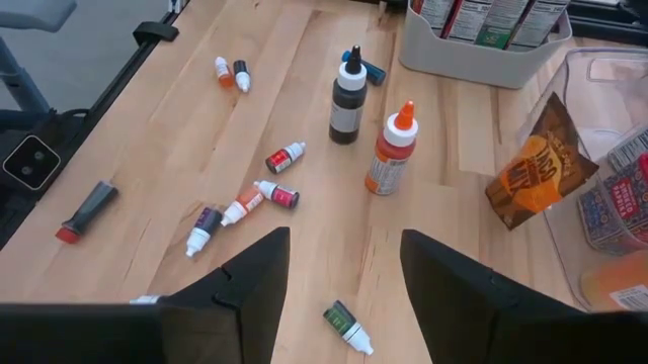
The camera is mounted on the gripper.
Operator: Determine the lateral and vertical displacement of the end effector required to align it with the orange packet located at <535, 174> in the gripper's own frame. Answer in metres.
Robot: right by 0.177 metres, down by 0.037 metres
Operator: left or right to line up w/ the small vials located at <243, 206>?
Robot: left
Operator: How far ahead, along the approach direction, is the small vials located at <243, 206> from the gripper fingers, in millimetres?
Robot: 197 millimetres
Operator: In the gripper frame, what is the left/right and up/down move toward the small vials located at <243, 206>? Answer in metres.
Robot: left by 0.087 metres, down by 0.078 metres
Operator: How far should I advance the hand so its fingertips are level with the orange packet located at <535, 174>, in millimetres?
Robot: 176 millimetres
